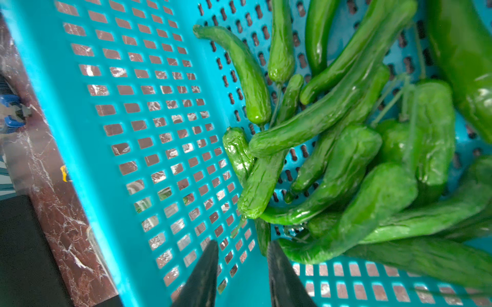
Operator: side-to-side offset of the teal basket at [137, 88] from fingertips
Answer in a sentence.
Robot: The left/right gap between the gripper fingers and the teal basket at [137, 88] measures 2.7 inches left.
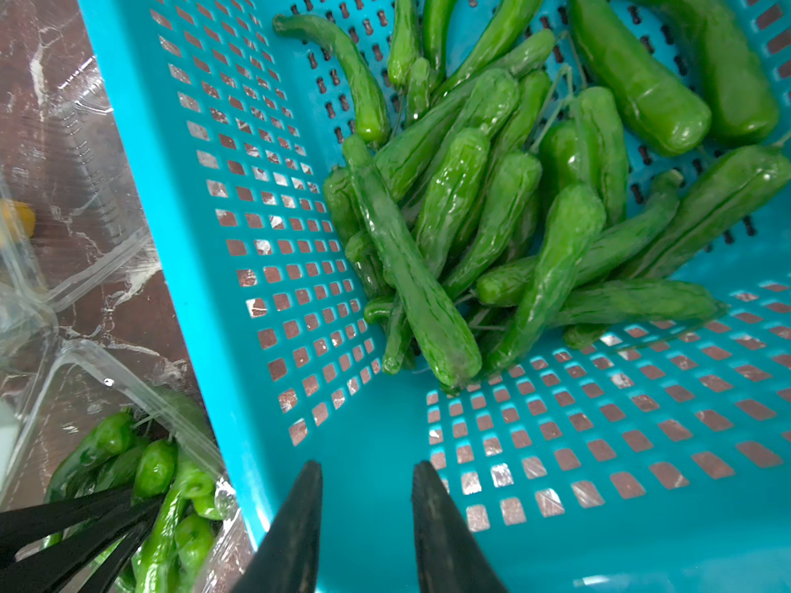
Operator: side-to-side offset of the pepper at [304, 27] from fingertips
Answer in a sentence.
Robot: The left/right gap between the gripper fingers and the pepper at [304, 27] measures 1.4 inches left.
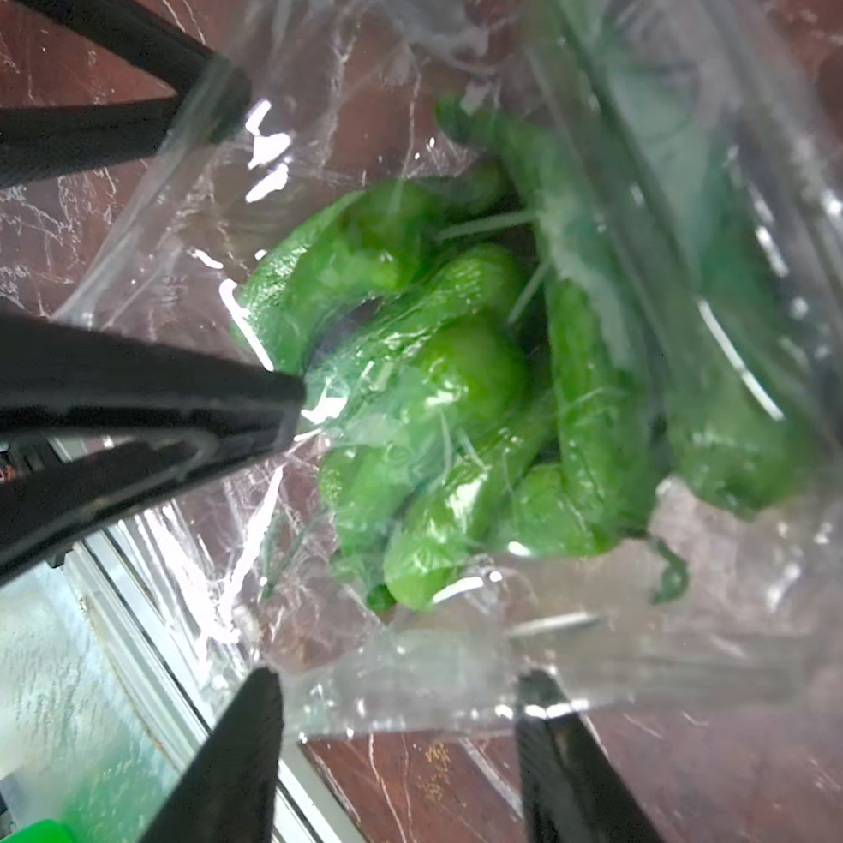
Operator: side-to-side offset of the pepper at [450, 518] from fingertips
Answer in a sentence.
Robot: The left/right gap between the gripper fingers and the pepper at [450, 518] measures 0.4 inches right.
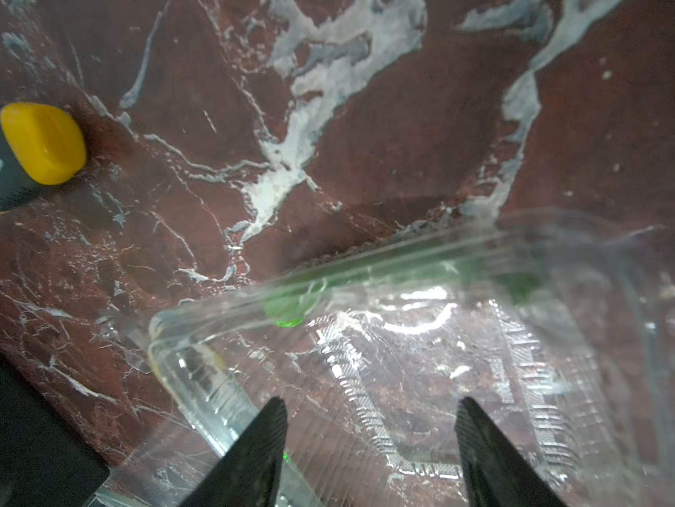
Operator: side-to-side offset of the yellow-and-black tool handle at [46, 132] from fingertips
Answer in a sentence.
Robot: The left/right gap between the gripper fingers and the yellow-and-black tool handle at [46, 132] measures 5.5 inches left.
